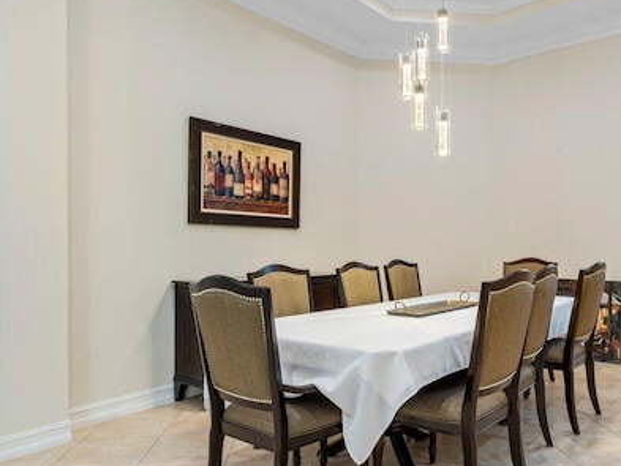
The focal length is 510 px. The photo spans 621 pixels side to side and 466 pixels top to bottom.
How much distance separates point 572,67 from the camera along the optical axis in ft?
15.4

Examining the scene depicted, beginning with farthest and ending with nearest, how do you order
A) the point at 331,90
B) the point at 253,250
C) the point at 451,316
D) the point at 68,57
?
1. the point at 331,90
2. the point at 253,250
3. the point at 68,57
4. the point at 451,316

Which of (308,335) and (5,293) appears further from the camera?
(5,293)

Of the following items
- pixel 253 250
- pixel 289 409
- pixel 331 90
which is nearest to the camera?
pixel 289 409

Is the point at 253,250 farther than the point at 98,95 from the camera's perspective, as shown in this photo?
Yes

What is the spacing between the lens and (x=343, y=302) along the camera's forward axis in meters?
3.29

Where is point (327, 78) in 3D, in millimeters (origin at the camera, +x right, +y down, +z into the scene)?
(188, -1444, 4943)

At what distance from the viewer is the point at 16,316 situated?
2.80 m

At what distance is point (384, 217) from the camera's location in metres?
5.17

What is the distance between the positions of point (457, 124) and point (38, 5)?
3.72 meters

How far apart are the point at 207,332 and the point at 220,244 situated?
6.77ft

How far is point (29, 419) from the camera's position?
2.82 meters

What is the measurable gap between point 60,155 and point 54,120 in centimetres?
18

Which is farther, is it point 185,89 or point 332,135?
point 332,135

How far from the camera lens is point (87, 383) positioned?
3.27 metres

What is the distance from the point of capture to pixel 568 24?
4562 millimetres

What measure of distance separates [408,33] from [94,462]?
424 cm

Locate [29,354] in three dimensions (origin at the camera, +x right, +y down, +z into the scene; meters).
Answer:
(-1.43, 0.64, 2.84)

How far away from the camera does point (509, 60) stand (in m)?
5.13

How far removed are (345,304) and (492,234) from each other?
2.53 m

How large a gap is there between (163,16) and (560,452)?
3670mm

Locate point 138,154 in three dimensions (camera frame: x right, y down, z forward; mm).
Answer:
(-1098, -504, 3572)

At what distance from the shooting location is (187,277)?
3773 mm
